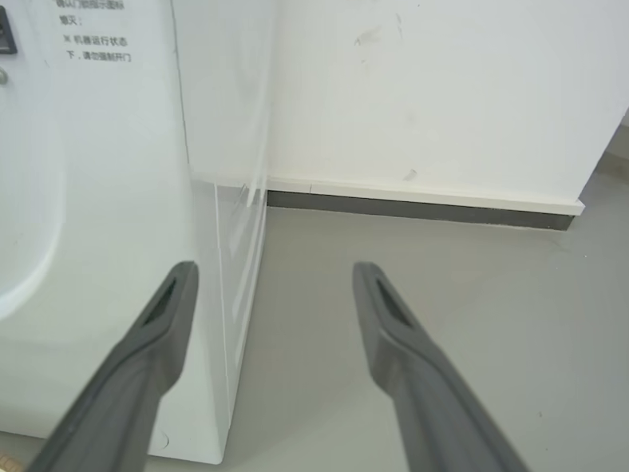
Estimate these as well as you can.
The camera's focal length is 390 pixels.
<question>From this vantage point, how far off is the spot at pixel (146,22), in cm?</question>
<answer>Approximately 16.0 centimeters</answer>
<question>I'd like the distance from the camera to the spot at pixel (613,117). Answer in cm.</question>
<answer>Approximately 79.8 centimeters</answer>
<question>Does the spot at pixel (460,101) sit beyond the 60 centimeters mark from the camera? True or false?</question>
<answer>True</answer>
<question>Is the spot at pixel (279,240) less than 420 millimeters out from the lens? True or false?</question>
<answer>False</answer>
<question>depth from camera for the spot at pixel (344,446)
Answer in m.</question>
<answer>Approximately 0.513 meters</answer>
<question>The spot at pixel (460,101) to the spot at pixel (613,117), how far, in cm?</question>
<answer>Approximately 29.2 centimeters</answer>
